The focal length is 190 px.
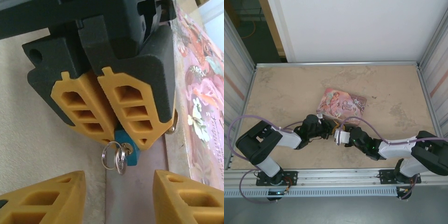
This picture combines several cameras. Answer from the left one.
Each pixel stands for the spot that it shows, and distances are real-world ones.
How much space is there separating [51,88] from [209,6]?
722mm

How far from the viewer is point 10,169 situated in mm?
128

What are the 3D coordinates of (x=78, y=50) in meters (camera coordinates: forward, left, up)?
(0.073, 0.013, 0.023)

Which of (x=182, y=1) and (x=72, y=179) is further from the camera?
(x=182, y=1)

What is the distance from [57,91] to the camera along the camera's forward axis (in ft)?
0.28

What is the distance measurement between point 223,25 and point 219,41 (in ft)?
0.17

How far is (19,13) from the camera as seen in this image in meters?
0.06

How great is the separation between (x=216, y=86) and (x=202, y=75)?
0.03 meters

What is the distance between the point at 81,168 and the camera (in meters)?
0.16

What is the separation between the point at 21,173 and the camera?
131 millimetres

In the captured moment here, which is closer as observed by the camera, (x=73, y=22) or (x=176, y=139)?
(x=73, y=22)

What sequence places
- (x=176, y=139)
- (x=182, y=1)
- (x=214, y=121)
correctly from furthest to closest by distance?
(x=182, y=1) → (x=214, y=121) → (x=176, y=139)

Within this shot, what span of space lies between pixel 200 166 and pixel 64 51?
0.11 meters

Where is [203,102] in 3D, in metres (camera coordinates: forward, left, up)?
(0.158, -0.076, 0.008)

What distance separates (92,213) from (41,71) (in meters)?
0.12

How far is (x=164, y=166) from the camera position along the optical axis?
0.14 metres

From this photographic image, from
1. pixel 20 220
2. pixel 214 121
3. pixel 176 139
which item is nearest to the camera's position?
pixel 20 220

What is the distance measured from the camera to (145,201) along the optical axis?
0.466ft

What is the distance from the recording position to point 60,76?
0.257 feet

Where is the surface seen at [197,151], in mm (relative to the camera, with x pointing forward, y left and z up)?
(129, -58, -27)

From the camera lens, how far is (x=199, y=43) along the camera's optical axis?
0.19m

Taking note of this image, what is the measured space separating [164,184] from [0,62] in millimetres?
138

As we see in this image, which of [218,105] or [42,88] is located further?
[218,105]
